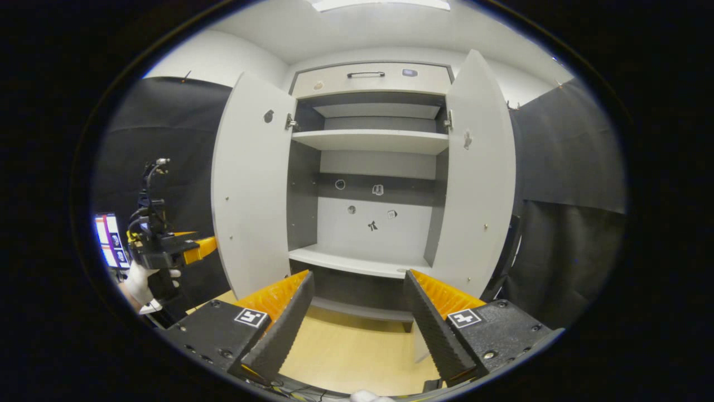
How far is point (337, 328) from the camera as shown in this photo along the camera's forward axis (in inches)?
24.07

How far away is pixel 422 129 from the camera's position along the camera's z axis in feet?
2.210

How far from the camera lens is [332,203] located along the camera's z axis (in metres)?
0.820

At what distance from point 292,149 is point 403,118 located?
493 mm

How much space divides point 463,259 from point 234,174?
543mm

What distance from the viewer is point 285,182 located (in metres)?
0.553

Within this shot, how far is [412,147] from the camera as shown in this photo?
57.3cm

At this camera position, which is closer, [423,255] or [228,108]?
[228,108]

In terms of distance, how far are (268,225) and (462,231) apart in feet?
1.712

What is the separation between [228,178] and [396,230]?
691 mm

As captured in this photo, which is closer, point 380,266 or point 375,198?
point 380,266

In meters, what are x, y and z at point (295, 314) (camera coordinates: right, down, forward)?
(-0.041, 0.081, 0.092)

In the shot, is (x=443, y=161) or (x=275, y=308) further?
(x=443, y=161)

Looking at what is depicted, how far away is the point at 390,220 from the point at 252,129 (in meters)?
0.669

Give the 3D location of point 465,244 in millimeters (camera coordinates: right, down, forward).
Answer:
(194, 81, 274)

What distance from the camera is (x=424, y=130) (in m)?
0.673

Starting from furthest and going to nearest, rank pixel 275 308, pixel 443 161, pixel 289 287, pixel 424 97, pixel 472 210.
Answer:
pixel 443 161
pixel 424 97
pixel 472 210
pixel 289 287
pixel 275 308

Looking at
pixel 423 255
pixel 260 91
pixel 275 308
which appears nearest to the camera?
pixel 275 308

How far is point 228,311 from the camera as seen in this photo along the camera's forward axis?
0.061 m

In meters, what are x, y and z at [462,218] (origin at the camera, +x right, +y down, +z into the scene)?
(0.208, 0.030, 0.313)

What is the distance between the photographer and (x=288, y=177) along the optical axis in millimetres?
567

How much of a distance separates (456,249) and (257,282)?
22.41 inches

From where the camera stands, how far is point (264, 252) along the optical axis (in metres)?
0.492
